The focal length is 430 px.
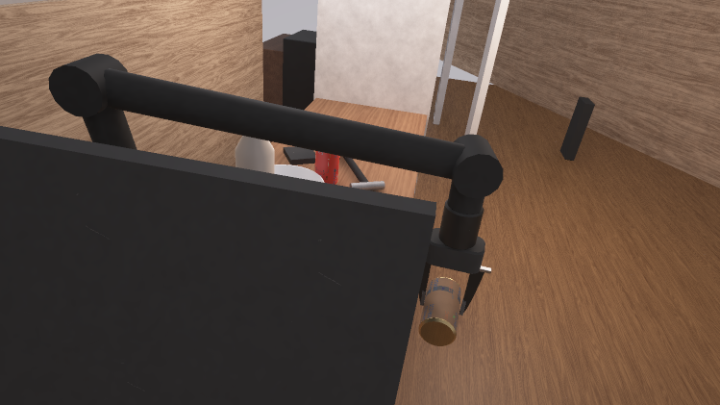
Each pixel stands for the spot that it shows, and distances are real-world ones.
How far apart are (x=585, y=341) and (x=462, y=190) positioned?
4.786 feet

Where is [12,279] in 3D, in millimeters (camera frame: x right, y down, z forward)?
(-330, 73, 415)

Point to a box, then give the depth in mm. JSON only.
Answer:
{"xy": [299, 155], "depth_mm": 1497}

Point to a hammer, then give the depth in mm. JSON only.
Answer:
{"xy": [361, 179], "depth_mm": 1383}

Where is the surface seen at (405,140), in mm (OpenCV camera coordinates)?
(65, -88, 621)

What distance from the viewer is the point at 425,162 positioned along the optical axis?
2.047ft

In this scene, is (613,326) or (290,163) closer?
(290,163)

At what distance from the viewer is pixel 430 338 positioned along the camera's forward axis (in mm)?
762

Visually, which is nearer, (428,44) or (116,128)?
(116,128)

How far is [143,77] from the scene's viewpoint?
612 millimetres

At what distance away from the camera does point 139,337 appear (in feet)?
1.383

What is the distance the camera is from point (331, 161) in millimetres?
1314

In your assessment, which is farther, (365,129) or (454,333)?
(454,333)

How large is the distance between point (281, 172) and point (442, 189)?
159.6 cm

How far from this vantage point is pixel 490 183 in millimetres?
623

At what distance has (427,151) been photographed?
2.038ft

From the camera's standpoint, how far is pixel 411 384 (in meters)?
1.481

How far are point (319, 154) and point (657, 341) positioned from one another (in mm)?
1595

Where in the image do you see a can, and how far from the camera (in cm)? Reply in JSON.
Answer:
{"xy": [440, 312], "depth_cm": 75.3}

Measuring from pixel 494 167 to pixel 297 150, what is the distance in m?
1.016
